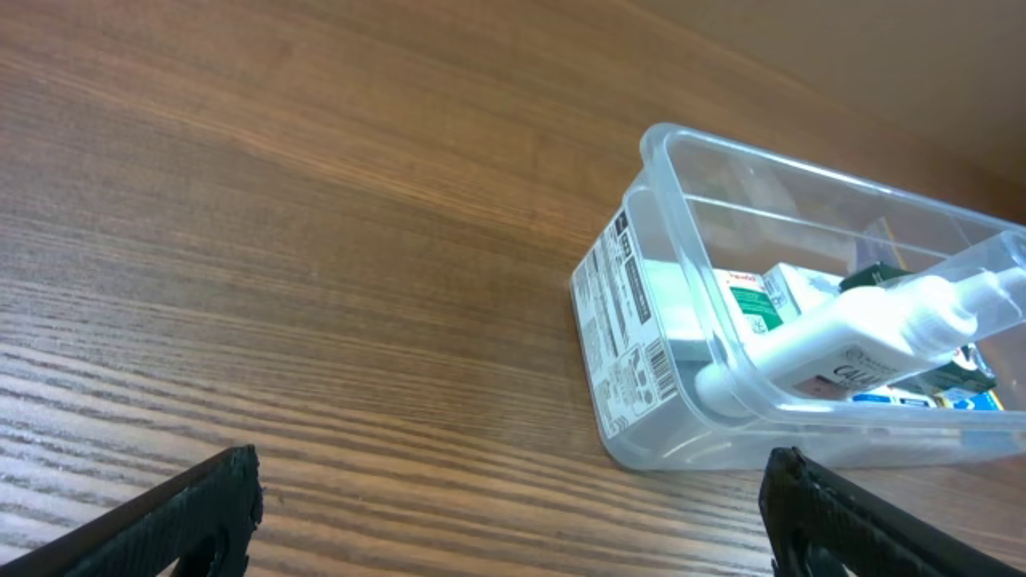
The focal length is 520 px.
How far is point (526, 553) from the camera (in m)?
0.200
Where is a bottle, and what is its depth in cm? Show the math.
Location: (882, 335)
Opposite edges: (883, 289), (914, 373)
Size in the image = sqrt((914 - 883)**2 + (373 - 289)**2) = 90 px
Actual size ~ 3.6 cm
Distance = focal length * actual size / size in the image = 520 * 3.6 / 90 = 20.8 cm
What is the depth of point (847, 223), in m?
0.294
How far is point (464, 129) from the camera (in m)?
0.327
